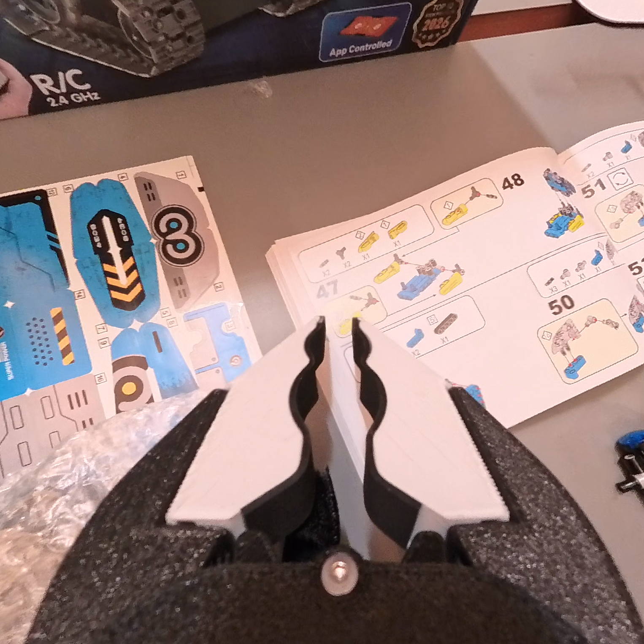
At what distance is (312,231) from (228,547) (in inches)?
6.05

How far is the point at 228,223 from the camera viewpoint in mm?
185

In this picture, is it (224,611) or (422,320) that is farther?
(422,320)

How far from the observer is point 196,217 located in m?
0.185

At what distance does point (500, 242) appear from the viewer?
0.569 ft

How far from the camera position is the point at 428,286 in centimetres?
17.1

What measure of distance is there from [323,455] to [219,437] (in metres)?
0.084

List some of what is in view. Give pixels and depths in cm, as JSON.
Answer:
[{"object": "sticker sheet", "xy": [71, 299], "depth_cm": 16.7}, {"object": "open instruction booklet", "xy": [487, 255], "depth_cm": 17.2}, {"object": "printed box", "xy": [202, 14], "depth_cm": 17.5}]

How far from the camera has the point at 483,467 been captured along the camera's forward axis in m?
0.068

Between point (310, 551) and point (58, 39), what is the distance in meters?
0.246

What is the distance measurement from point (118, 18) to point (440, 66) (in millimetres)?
179

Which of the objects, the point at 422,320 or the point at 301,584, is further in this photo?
the point at 422,320

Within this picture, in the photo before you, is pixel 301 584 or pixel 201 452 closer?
pixel 301 584

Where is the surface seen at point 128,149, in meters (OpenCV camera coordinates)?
(-0.099, -0.087, 0.194)

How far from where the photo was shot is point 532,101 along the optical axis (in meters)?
0.229

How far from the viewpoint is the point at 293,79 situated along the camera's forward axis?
21.7 cm

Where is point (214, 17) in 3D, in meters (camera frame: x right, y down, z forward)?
(-0.049, -0.140, 0.178)

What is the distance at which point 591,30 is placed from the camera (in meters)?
0.255
